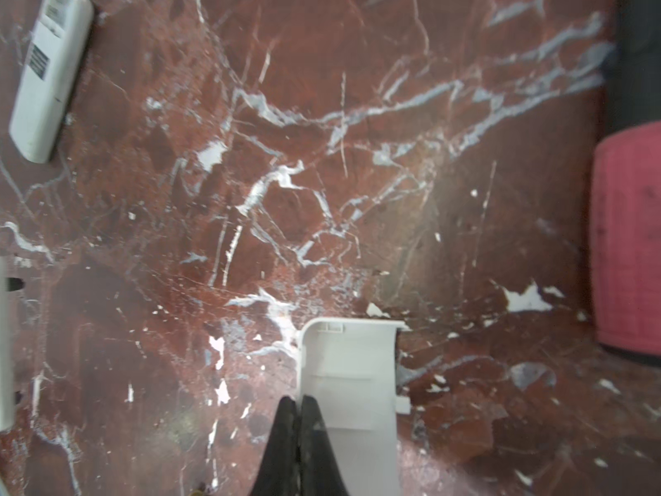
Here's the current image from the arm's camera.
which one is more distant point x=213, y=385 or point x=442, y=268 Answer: point x=213, y=385
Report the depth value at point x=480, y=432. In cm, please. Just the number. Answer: 10.5
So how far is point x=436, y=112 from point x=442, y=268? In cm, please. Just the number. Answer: 5.6
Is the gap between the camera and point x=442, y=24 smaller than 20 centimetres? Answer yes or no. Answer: Yes.
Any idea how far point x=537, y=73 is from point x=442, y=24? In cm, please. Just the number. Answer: 3.8
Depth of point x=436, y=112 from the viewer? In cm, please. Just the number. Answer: 11.4
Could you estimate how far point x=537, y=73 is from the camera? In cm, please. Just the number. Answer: 10.4
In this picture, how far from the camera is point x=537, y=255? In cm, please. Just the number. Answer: 10.2
